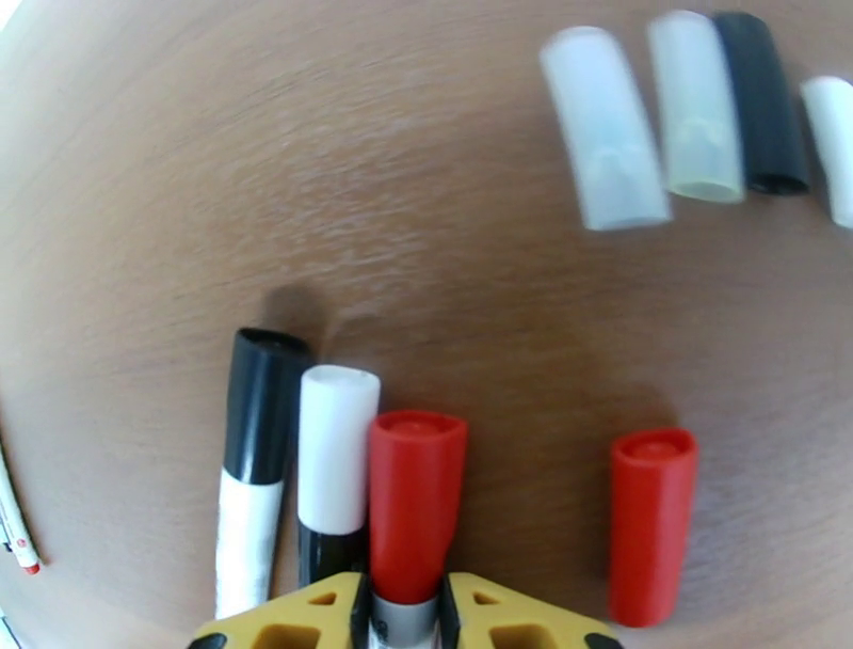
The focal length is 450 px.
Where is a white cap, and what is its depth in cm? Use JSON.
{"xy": [699, 127], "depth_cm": 5.6}
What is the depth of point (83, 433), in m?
0.131
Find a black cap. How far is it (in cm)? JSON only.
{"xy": [271, 361], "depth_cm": 8.6}
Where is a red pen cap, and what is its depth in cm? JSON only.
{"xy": [416, 447], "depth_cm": 7.3}
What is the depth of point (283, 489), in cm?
9.9
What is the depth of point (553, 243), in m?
0.078
